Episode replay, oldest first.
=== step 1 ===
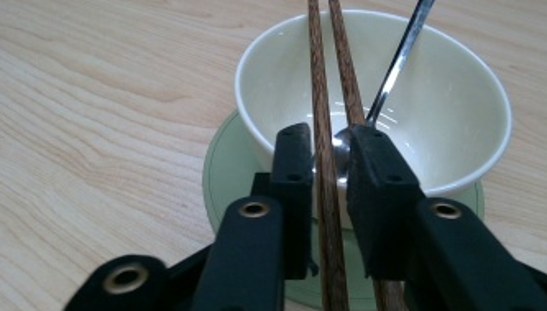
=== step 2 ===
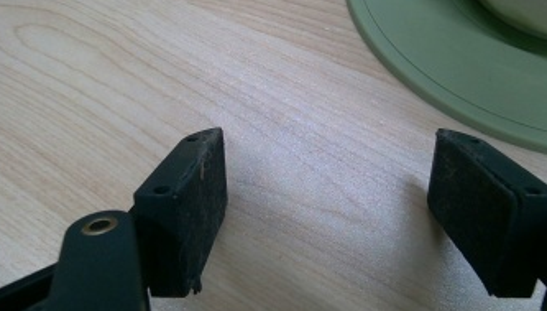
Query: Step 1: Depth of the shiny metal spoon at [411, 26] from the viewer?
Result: 7.2 inches
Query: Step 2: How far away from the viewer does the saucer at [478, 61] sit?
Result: 4.7 inches
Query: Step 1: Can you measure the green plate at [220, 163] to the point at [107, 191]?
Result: 2.5 inches
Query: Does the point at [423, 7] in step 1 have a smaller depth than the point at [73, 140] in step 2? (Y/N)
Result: N
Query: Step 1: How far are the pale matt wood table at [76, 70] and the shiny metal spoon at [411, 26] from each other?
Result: 9.2 inches
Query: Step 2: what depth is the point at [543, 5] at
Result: 3.9 inches
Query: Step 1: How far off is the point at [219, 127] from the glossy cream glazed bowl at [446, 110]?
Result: 5.4 inches
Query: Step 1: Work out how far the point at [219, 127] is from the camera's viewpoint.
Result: 9.2 inches
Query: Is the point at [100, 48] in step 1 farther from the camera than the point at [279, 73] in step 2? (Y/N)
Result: Y
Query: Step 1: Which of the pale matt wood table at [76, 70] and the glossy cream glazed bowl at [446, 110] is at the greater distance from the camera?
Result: the pale matt wood table
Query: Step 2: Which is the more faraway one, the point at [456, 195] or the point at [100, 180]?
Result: the point at [100, 180]
